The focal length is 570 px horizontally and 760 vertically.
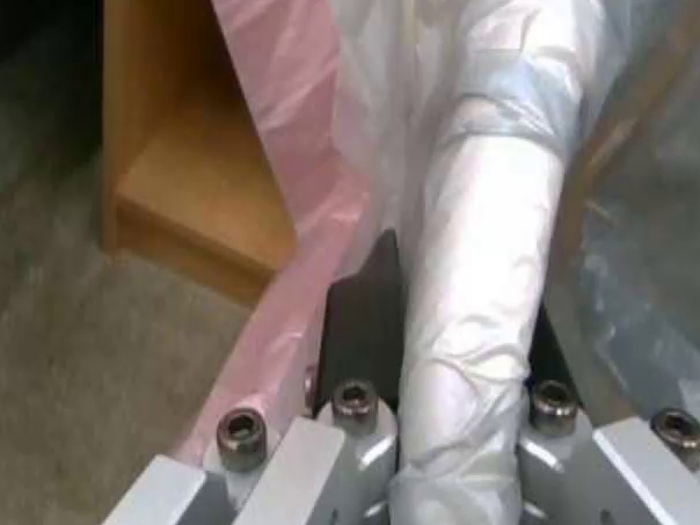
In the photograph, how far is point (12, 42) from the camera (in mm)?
704

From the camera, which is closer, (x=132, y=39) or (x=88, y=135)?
(x=132, y=39)

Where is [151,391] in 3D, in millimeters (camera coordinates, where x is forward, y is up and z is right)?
(525, -88, -181)

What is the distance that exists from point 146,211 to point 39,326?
4.84 inches

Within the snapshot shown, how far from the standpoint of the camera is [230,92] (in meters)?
0.690

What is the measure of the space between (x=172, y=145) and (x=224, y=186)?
0.066m

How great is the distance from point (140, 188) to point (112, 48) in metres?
0.123

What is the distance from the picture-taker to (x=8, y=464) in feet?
1.527

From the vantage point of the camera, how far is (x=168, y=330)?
561 mm

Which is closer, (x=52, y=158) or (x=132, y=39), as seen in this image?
(x=132, y=39)

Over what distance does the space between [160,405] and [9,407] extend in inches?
4.75

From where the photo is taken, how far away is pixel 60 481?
1.536 ft

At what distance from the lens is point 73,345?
0.529 m

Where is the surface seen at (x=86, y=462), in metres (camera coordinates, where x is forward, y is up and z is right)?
(0.480, -0.126, -0.220)

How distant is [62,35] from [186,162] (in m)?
0.273

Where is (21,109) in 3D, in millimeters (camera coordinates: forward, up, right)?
(653, 131, -373)

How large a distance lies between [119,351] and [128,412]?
0.161 feet

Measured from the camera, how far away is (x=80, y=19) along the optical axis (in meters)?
0.760

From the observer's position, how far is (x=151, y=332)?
0.557 metres

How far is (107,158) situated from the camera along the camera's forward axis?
536 millimetres
